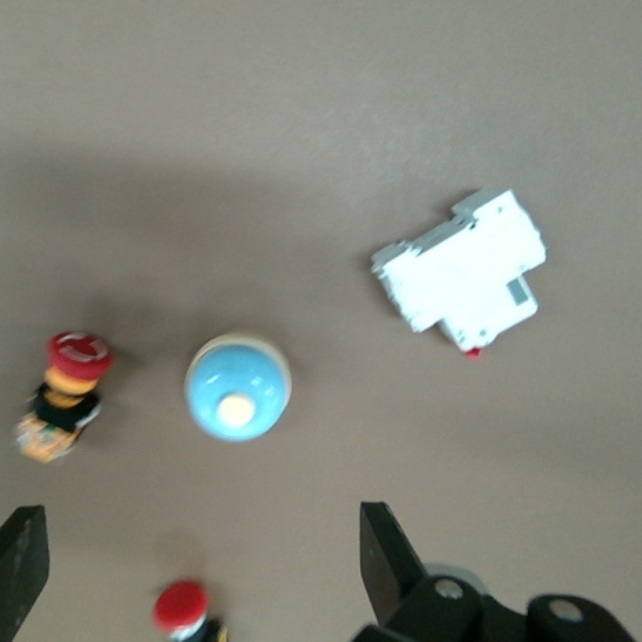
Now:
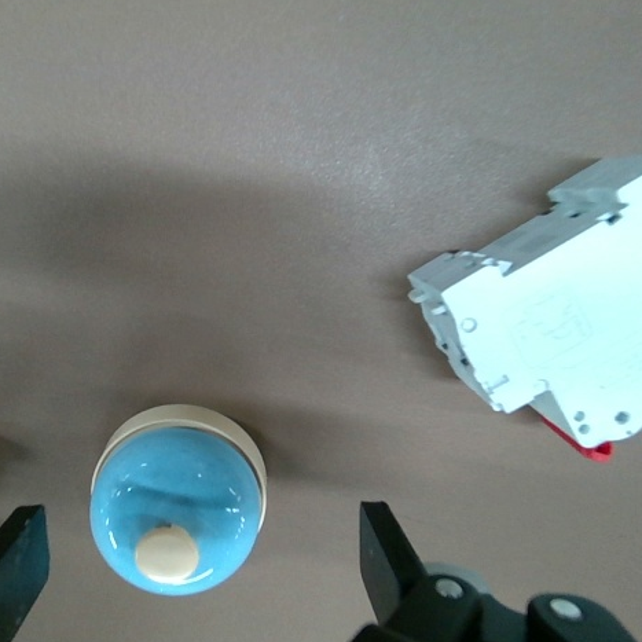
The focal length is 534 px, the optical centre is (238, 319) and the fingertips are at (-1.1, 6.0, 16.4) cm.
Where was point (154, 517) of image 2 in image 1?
[228, 391]
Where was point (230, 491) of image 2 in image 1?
[270, 379]
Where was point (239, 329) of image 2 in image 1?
[274, 288]
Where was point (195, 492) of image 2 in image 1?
[249, 379]
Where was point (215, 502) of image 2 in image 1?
[261, 384]
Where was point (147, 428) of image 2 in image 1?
[220, 345]
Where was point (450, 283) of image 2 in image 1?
[388, 260]
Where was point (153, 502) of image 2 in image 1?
[227, 383]
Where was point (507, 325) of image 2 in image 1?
[419, 282]
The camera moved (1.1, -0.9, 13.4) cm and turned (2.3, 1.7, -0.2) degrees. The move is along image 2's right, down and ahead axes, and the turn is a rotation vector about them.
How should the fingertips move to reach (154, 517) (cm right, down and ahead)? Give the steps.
In image 1: (228, 391)
Lens distortion: small
Corrected for the turn = (228, 391) rotated by (-2.3, -1.7, 0.2) degrees = (212, 413)
Disparity in y = 413 − 517 = -104 px
Pixels from centre = 413 − 319 = 94 px
Depth = (focal length × move down − pixels from centre × move ahead) / disparity = (534 × (-0.9) − 94 × 13.4) / (-104) = (-480.6 − 1259.6) / (-104) = -1740.2 / (-104) = 16.7 cm
Right of the camera = (x − centre x) × depth / focal length = (154 − 238) × 16.7 / 534 = -2.6 cm
Down from the camera = (y − centre y) × depth / focal length = (517 − 319) × 16.7 / 534 = 6.2 cm
Offset = (right, down, depth) − fingertips = (-2.6, 6.2, 16.7) − (-1.1, 6.0, 16.4) = (-1.5, 0.2, 0.3) cm
Between the fingers? yes
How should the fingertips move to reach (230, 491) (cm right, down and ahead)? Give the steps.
In image 1: (270, 379)
Lens distortion: small
Corrected for the turn = (270, 379) rotated by (-2.3, -1.7, 0.2) degrees = (254, 401)
Disparity in y = 401 − 491 = -90 px
Pixels from centre = 401 − 319 = 82 px
Depth = (focal length × move down − pixels from centre × move ahead) / disparity = (534 × (-0.9) − 82 × 13.4) / (-90) = (-480.6 − 1098.8) / (-90) = -1579.4 / (-90) = 17.5 cm
Right of the camera = (x − centre x) × depth / focal length = (230 − 238) × 17.5 / 534 = -0.3 cm
Down from the camera = (y − centre y) × depth / focal length = (491 − 319) × 17.5 / 534 = 5.6 cm
Offset = (right, down, depth) − fingertips = (-0.3, 5.6, 17.5) − (-1.1, 6.0, 16.4) = (0.8, -0.4, 1.1) cm
Between the fingers? maybe
